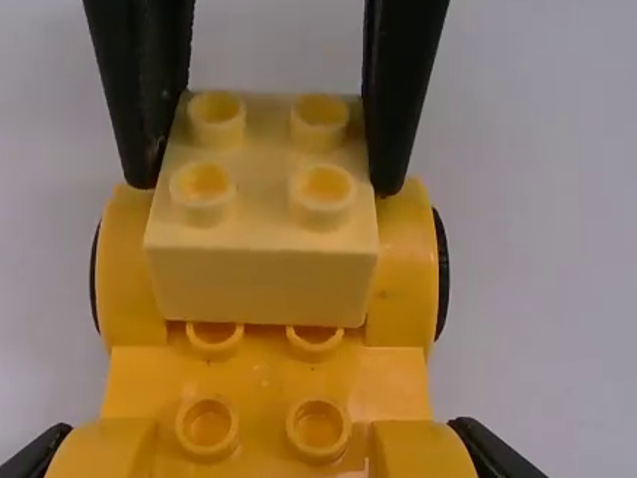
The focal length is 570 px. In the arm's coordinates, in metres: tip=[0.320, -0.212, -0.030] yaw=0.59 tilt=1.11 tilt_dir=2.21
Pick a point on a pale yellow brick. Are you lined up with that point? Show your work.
Pale yellow brick: at (261, 258)
Spot straight below the gripper: (267, 453)
Offset right in the picture ≈ 0.002 m
Offset up in the picture ≈ 0.016 m
Picture right, in the arm's axes = (cos(yaw), sin(yaw)) = (cos(0.59), sin(0.59)) = (0.831, 0.556)
Picture up, in the arm's axes = (-sin(yaw), cos(yaw)) = (-0.556, 0.831)
Move = offset right * picture right + offset up * picture up = 0.002 * (0.831, 0.556) + 0.016 * (-0.556, 0.831) = (-0.007, 0.014) m
New position = tip + move = (0.320, -0.212) + (-0.007, 0.014) = (0.313, -0.198) m
Distance to move = sqrt((-0.007)^2 + 0.014^2) = 0.016 m
Lined up (within 0.02 m)? 0.016 < 0.02, so yes
